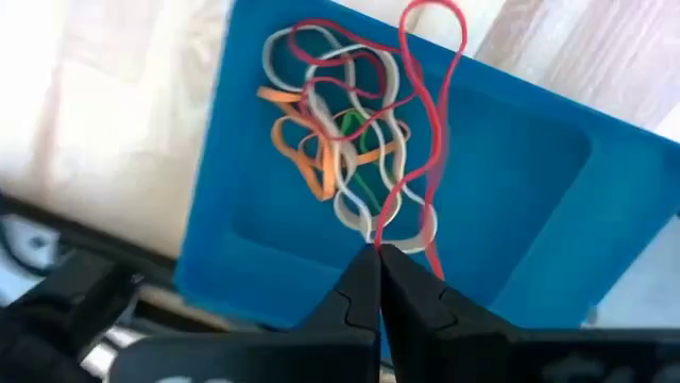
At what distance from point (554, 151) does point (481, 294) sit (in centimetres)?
13.0

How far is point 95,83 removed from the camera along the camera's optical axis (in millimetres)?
224

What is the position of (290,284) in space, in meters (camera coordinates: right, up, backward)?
(-0.041, -0.070, -0.269)

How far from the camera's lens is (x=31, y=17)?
0.208 meters

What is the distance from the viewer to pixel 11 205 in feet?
0.814

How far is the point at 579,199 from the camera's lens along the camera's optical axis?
25.5 centimetres

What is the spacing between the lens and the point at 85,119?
23.3cm

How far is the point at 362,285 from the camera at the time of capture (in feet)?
0.249

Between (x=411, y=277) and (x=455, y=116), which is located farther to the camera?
(x=455, y=116)

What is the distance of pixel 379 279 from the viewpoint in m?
0.082

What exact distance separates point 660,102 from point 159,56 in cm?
33.1

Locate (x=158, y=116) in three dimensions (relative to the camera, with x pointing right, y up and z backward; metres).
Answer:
(-0.125, 0.053, -0.233)

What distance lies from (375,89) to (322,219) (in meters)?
0.103

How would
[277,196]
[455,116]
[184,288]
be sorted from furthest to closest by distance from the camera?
[277,196] → [455,116] → [184,288]

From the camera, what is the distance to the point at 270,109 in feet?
0.758

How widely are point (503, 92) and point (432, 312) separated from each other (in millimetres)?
204
